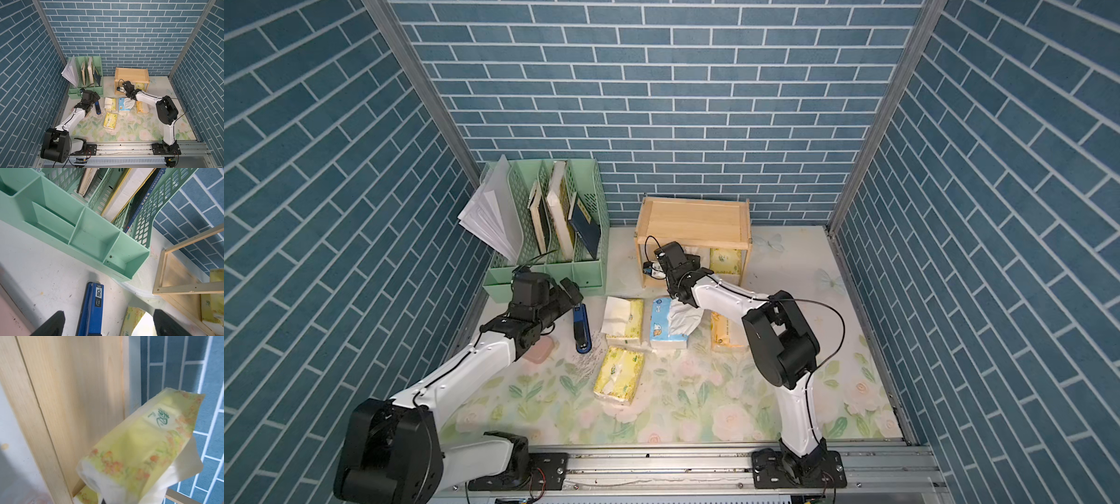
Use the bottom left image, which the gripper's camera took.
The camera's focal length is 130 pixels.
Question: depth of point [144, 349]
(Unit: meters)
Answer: Roughly 0.332 m.

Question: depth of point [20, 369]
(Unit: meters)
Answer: Roughly 0.106 m.

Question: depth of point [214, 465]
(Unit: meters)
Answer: Roughly 0.312 m.

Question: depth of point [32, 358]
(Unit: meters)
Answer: Roughly 0.111 m.

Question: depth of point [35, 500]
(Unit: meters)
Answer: Roughly 0.155 m.

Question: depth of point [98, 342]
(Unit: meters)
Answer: Roughly 0.168 m.

